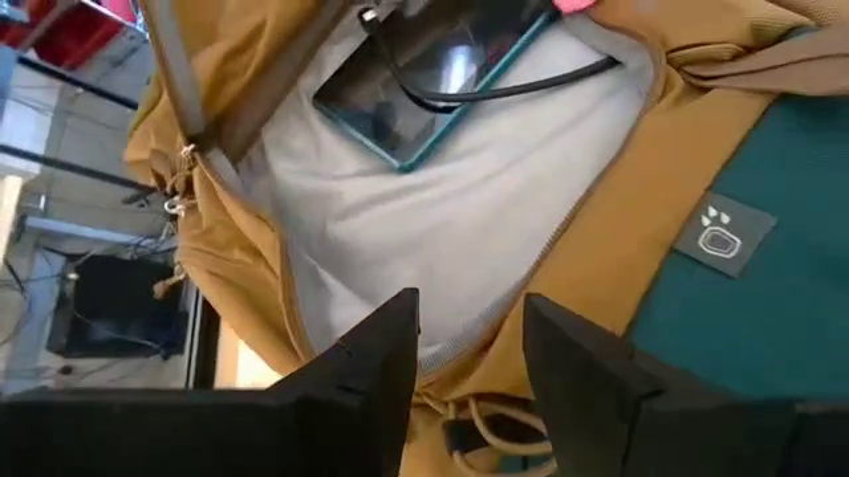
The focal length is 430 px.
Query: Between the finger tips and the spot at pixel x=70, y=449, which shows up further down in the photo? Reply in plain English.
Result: In the photo, the spot at pixel x=70, y=449 appears further down.
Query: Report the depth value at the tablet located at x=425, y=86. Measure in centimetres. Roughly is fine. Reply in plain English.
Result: Its depth is about 27cm.
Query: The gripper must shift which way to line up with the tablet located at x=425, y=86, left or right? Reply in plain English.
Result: Left, judging by the image.
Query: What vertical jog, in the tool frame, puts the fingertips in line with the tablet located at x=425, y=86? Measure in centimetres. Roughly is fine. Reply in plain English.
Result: Approximately 6cm up.
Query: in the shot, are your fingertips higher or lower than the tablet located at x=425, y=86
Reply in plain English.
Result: In the shot, the fingertips appear lower than the tablet located at x=425, y=86.
